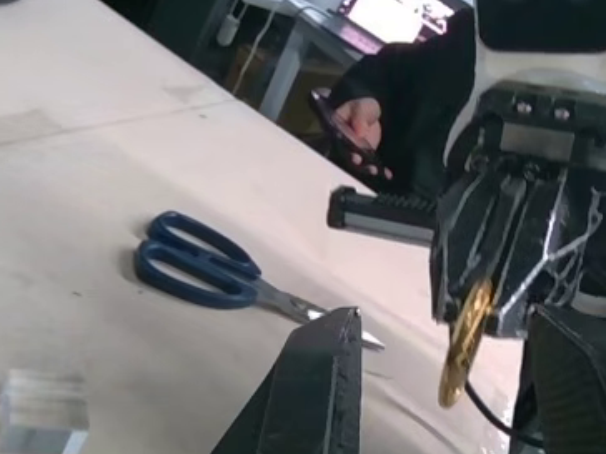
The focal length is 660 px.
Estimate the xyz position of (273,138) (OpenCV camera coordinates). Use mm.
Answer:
(-27, -87, 675)

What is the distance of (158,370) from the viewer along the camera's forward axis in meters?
0.329

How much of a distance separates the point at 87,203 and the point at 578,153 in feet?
1.071

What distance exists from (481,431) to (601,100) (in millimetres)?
302

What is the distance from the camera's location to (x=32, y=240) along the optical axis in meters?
0.368

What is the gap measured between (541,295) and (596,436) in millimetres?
73

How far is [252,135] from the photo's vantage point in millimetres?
655

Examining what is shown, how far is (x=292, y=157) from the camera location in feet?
2.164

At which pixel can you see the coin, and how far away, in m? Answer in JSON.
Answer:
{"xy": [463, 343], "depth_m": 0.109}

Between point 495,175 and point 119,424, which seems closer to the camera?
point 495,175

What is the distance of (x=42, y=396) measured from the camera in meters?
0.271

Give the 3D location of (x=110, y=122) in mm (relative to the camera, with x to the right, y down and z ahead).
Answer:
(-143, -78, 527)

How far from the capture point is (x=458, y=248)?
0.130 m

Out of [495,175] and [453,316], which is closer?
[453,316]

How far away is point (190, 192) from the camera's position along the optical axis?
1.623 ft

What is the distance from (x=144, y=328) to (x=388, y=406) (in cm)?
15.2

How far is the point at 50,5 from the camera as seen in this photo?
0.676 m

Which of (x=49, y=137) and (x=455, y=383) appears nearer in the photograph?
(x=455, y=383)
